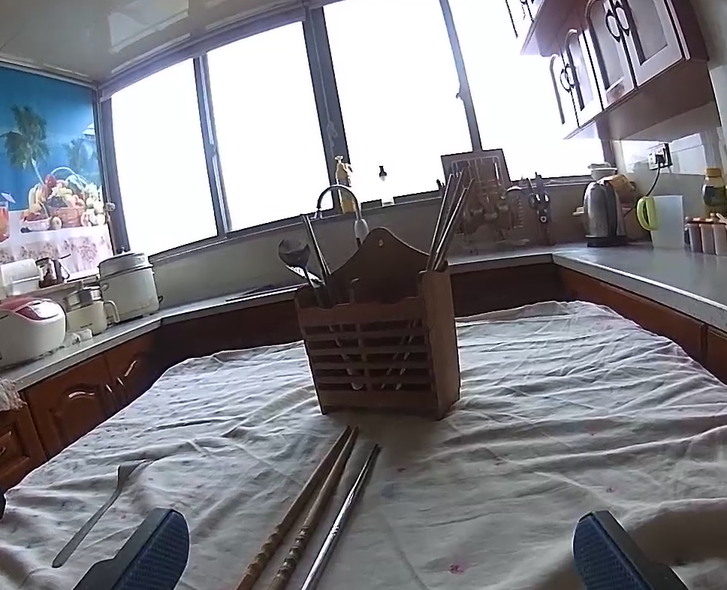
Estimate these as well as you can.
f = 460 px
Operator: Is the separation between point <27, 248> and the camera under 0.9 m? Return a boolean.
Robot: false
Operator: How far does point <318, 51> lie from the point of view of this shot? Use meters. Number only.
Robot: 2.16
Operator: What distance is point <488, 221> from the camera at? Use meters. Number only.
Robot: 1.78
Operator: Point <70, 158>: more than 5 m from the lens or not? Return a boolean.
Robot: false
Operator: please estimate depth for point <101, 470>
Use meters. Number only.
Robot: 0.42
Operator: please estimate depth for point <411, 192>
Use meters. Number only.
Robot: 2.15
Operator: Along the viewing direction, how far away is point <265, 22>? Use meters. Number only.
Robot: 2.15
